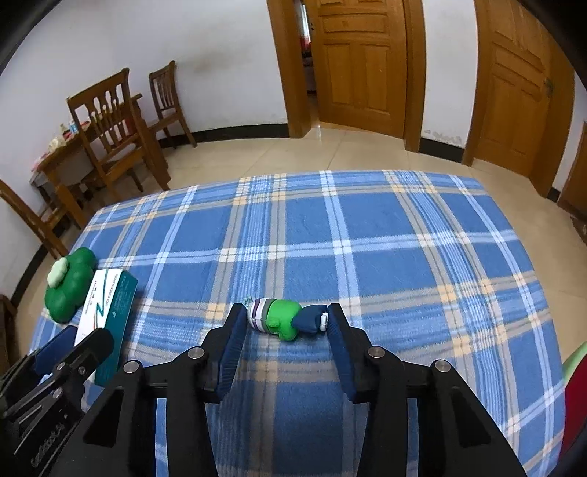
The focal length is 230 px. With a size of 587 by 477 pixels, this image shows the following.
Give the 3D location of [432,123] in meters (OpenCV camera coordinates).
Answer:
(0.955, -0.849, 1.105)

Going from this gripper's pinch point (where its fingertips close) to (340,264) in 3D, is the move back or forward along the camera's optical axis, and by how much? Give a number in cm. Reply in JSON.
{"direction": "forward", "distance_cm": 2.1}

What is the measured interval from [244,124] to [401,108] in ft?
4.139

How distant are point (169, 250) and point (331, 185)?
162mm

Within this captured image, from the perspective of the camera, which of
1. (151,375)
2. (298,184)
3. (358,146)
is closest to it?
(151,375)

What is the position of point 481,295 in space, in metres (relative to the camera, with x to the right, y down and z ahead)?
(0.133, 0.031, 0.112)

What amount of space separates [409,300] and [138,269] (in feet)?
0.718

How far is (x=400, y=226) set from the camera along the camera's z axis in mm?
163

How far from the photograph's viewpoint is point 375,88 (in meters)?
1.294

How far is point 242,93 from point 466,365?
1922 mm

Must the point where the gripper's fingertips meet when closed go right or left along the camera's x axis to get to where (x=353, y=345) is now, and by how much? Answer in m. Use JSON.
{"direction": "right", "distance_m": 0.024}

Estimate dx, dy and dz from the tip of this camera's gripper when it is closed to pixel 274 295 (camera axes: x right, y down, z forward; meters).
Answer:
(-0.010, -0.008, 0.012)

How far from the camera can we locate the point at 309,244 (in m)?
0.165

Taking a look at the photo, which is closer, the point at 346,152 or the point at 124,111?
the point at 124,111

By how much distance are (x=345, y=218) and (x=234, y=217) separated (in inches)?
3.79

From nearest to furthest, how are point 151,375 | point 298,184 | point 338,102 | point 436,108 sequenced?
1. point 151,375
2. point 298,184
3. point 436,108
4. point 338,102

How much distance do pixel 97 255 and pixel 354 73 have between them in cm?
189.4

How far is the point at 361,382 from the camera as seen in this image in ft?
0.206

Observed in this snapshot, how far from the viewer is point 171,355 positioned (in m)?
0.121

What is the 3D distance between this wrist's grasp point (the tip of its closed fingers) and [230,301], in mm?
42

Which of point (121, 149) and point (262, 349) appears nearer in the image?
point (262, 349)

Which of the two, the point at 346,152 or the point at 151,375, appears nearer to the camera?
the point at 151,375

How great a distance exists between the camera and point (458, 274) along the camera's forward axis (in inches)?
4.99

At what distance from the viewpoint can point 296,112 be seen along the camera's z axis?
1.470 meters

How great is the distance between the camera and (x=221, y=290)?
0.492 feet

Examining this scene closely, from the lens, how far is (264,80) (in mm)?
1308

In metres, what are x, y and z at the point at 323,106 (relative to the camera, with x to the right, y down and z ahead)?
(0.299, -1.257, 1.675)
